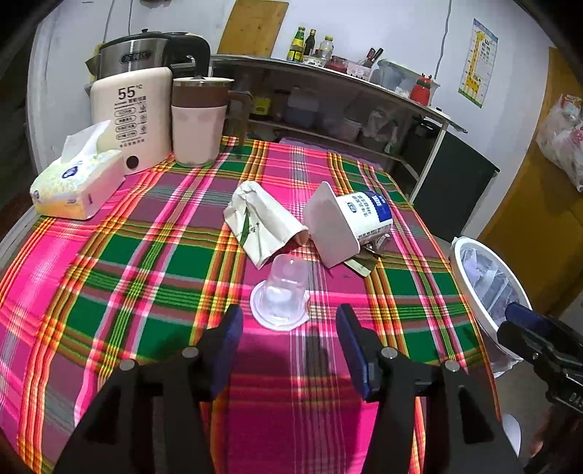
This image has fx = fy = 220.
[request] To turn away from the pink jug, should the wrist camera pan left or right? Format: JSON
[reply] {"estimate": "right"}
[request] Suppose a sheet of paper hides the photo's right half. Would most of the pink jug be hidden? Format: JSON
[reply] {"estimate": "no"}
